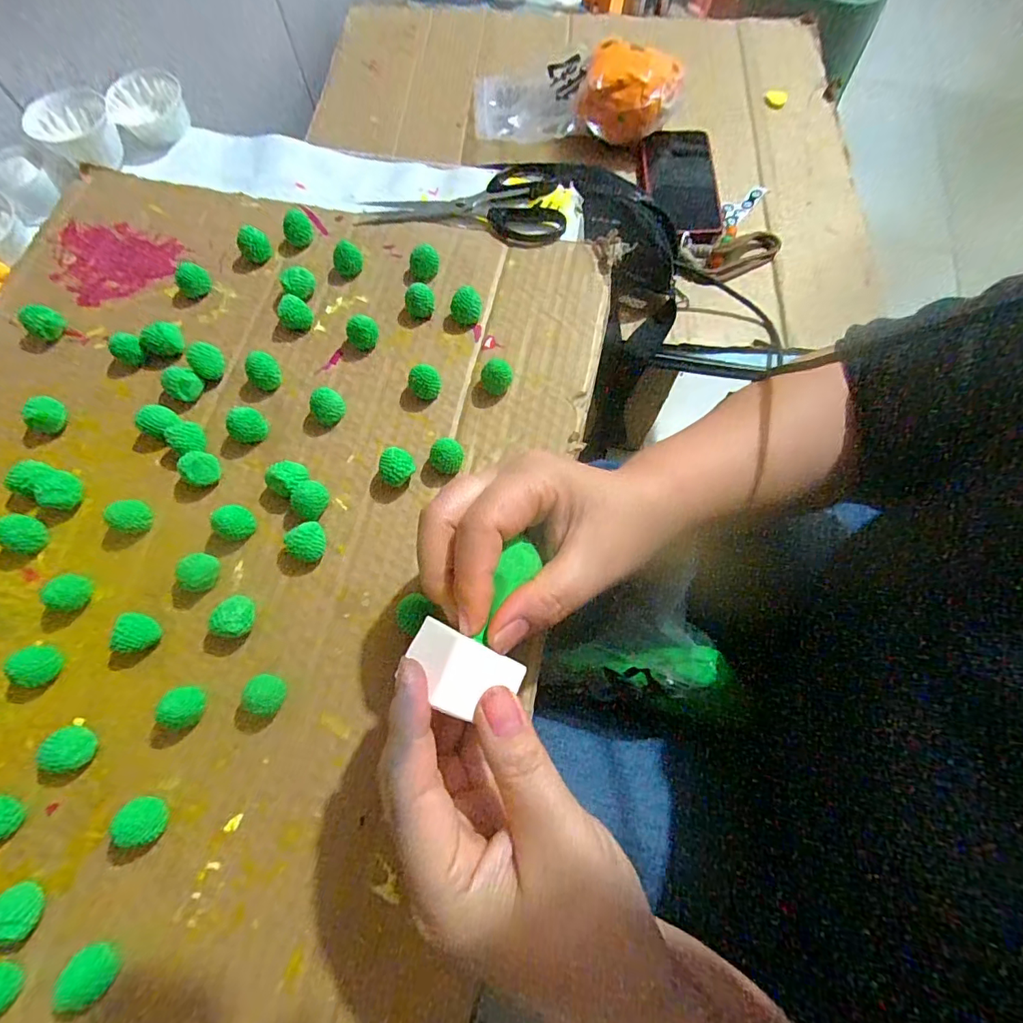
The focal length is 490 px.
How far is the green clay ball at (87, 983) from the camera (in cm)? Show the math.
Edge pixels: (111, 944), (58, 1015)
True size ≈ 3.7 cm
Apparent size = √((111 - 58)² + (1015 - 944)²) = 89 px
Depth = focal length · true size / apparent size = 490 · 3.7 / 89 = 20.4 cm
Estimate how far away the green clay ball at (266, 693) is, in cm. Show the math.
Edge pixels: (241, 696), (286, 696)
True size ≈ 2.2 cm
Apparent size = 286 - 241 = 45 px
Depth = focal length · true size / apparent size = 490 · 2.2 / 45 = 24.0 cm
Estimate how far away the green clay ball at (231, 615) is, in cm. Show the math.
Edge pixels: (208, 618), (255, 618)
True size ≈ 2.4 cm
Apparent size = 255 - 208 = 47 px
Depth = focal length · true size / apparent size = 490 · 2.4 / 47 = 25.0 cm
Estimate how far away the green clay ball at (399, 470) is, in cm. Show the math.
Edge pixels: (396, 446), (396, 489)
True size ≈ 2.4 cm
Apparent size = 489 - 446 = 43 px
Depth = focal length · true size / apparent size = 490 · 2.4 / 43 = 27.3 cm
